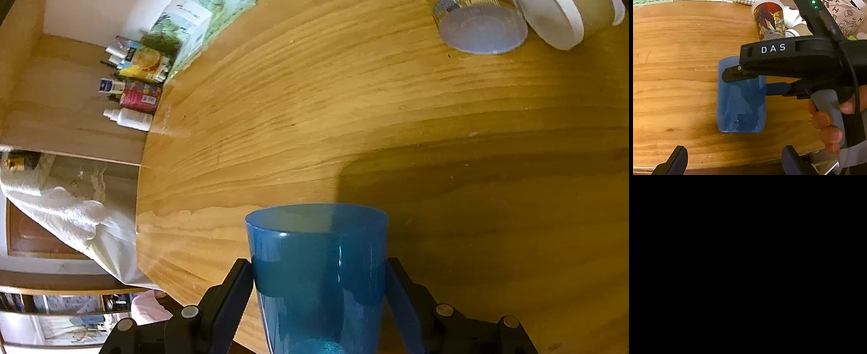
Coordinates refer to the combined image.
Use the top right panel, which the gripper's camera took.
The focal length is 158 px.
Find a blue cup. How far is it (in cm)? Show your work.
Pixel: (741, 102)
Opposite edges: (716, 94), (766, 95)
Size in pixels = √((766 - 716)² + (95 - 94)²) = 50 px
True size ≈ 6.5 cm
Depth = focal length · true size / size in pixels = 158 · 6.5 / 50 = 20.5 cm
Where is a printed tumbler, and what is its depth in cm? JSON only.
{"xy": [769, 20], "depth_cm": 29.9}
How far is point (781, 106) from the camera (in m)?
0.277
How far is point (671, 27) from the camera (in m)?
0.314
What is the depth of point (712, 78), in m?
0.272
